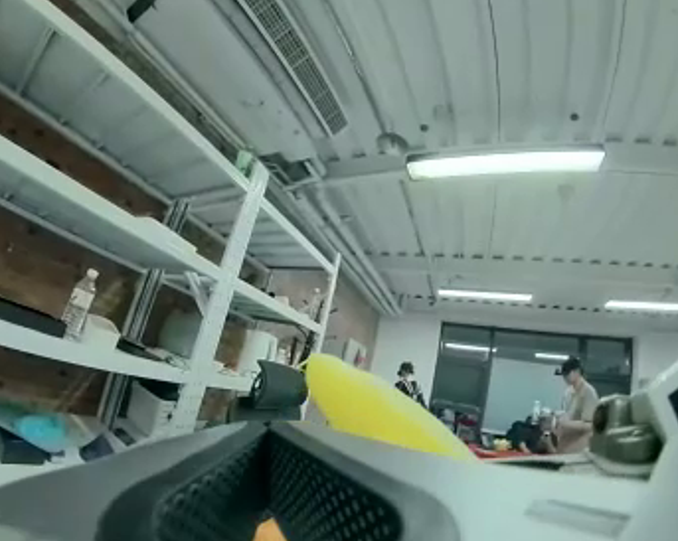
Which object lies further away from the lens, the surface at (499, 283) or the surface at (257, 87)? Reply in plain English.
The surface at (499, 283), it's more distant.

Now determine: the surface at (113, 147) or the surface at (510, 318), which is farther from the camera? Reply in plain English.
The surface at (510, 318) is more distant.

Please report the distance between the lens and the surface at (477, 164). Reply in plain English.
Somewhere near 1.70 m.

